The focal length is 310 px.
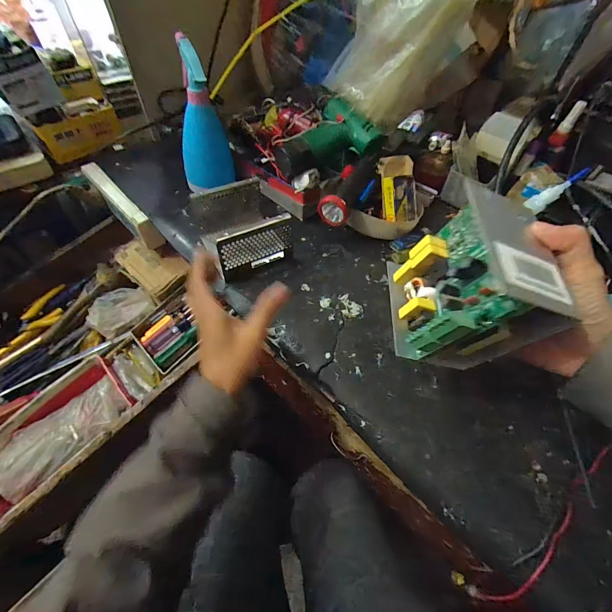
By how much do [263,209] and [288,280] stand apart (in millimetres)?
156

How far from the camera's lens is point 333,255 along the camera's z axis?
1.560 feet

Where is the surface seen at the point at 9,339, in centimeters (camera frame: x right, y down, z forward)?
(-54.6, 6.2, 57.8)

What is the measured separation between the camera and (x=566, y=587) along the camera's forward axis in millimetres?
274

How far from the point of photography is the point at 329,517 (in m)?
0.400

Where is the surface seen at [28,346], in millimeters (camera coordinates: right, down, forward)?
(-483, 71, 546)

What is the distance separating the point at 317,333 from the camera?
0.393 metres

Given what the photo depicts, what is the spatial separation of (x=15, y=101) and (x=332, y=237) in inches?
21.68

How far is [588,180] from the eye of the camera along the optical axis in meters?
0.536

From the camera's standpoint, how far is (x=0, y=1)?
1594mm

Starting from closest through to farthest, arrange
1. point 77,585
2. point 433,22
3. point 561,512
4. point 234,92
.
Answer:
1. point 77,585
2. point 561,512
3. point 433,22
4. point 234,92

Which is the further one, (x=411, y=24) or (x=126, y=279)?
(x=126, y=279)

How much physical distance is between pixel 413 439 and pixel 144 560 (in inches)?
10.20

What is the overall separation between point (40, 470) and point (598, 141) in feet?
3.385

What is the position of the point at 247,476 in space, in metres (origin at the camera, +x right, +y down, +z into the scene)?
(-0.085, 0.248, 0.457)

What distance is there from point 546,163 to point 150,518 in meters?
0.797

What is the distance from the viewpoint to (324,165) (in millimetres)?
518

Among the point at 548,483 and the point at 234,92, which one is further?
the point at 234,92

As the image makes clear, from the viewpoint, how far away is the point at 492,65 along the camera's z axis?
0.595 metres

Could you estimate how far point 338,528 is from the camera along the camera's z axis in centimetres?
39.4

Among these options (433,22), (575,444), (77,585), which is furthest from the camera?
(433,22)

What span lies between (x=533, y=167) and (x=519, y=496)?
1.839 feet

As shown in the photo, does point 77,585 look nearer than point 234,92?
Yes
